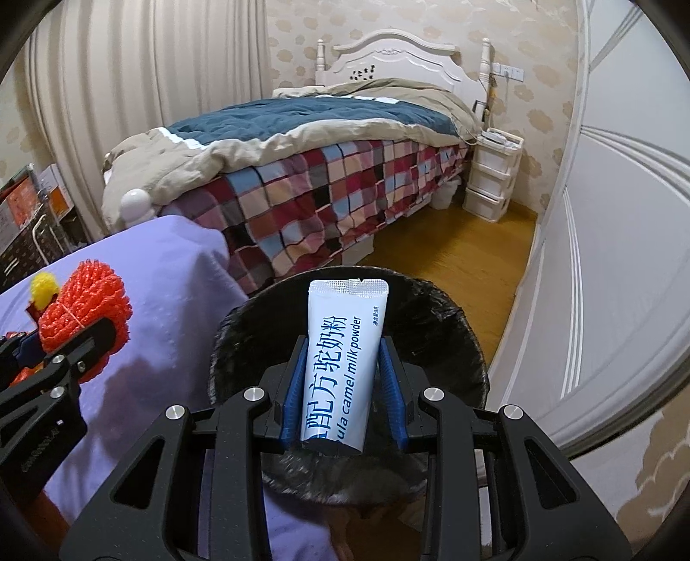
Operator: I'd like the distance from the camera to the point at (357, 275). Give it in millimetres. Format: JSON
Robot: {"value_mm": 331}
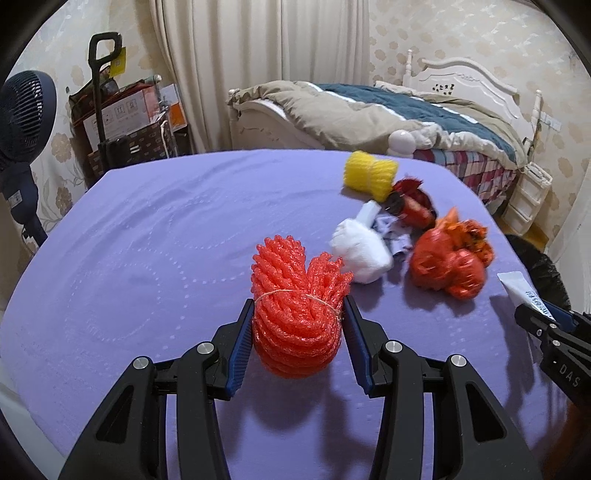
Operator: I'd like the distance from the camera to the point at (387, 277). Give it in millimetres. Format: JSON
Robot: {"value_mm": 181}
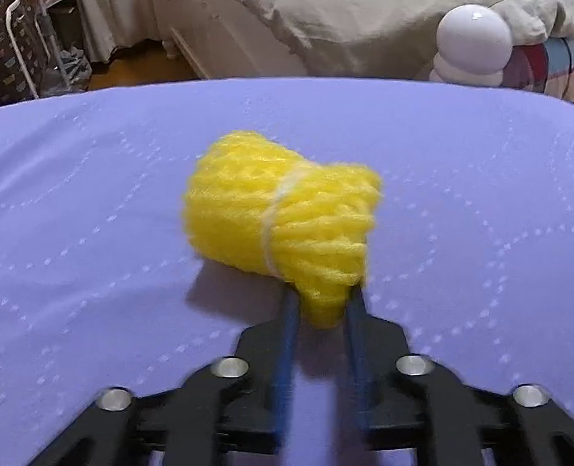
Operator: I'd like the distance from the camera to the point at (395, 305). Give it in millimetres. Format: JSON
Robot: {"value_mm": 137}
